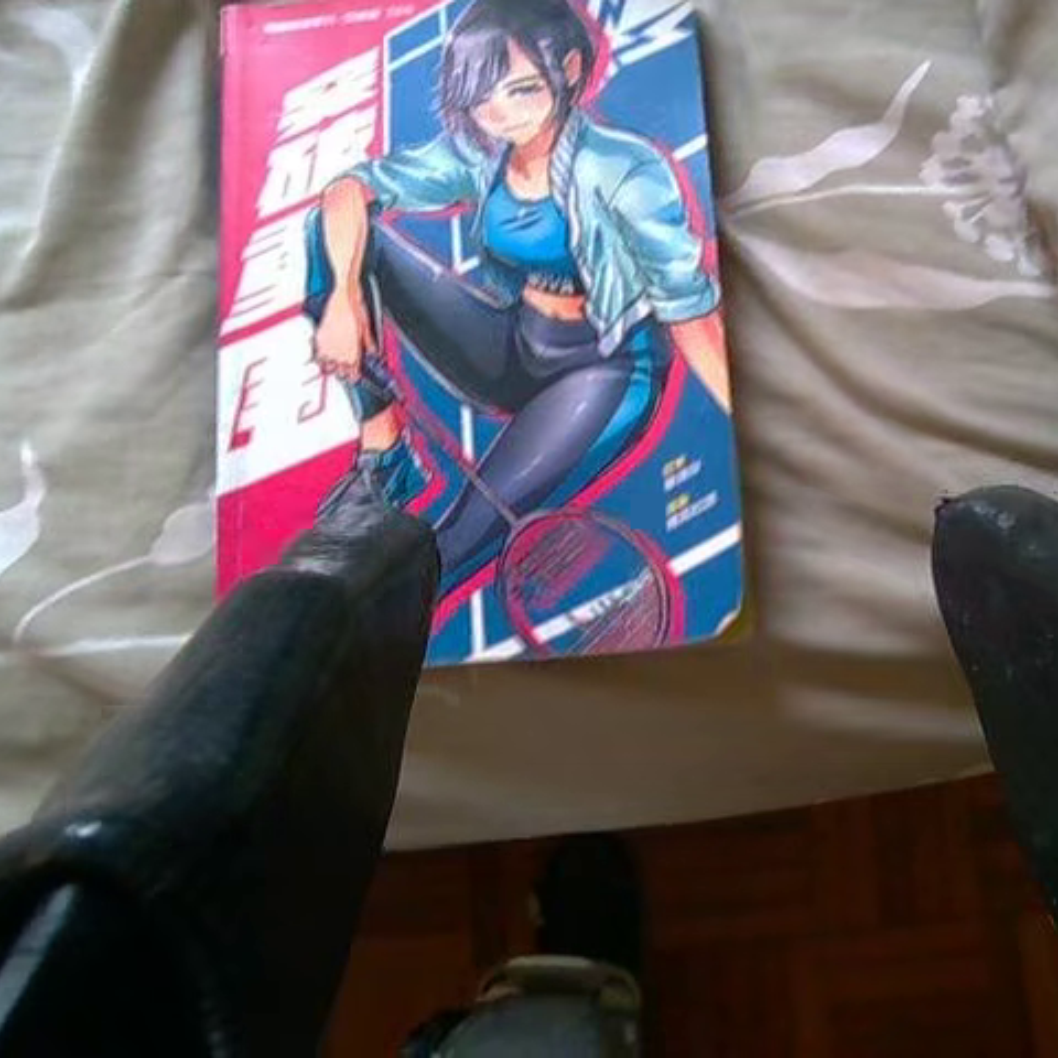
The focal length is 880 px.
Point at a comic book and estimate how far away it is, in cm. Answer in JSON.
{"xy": [472, 331], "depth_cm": 25.4}
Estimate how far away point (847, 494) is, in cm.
25.1
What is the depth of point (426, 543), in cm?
9.8
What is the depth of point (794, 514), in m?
0.250
